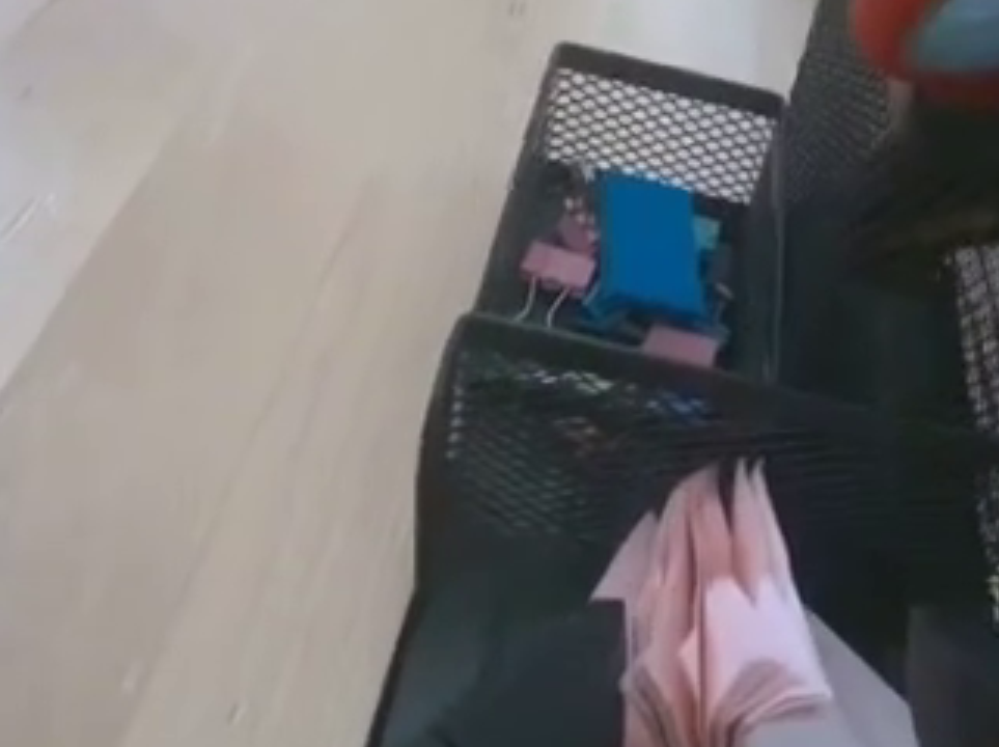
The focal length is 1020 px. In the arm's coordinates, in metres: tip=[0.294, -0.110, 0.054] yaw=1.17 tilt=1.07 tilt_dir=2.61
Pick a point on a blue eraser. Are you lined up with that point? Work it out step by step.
Blue eraser: at (661, 247)
Going straight down, the gripper lands at: (715, 731)
Error right in the image: about -0.001 m
Error up in the image: about 0.125 m
Image right, in the arm's axes = (cos(yaw), sin(yaw)) = (cos(1.17), sin(1.17)) = (0.390, 0.921)
Image up, in the arm's axes = (-sin(yaw), cos(yaw)) = (-0.921, 0.390)
Move = error right * image right + error up * image up = -0.001 * (0.390, 0.921) + 0.125 * (-0.921, 0.390) = (-0.116, 0.048) m
New position = tip + move = (0.294, -0.110) + (-0.116, 0.048) = (0.178, -0.062) m
Length of the move = sqrt((-0.116)^2 + 0.048^2) = 0.126 m
Lined up (within 0.02 m)? 0.126 >= 0.02, so no
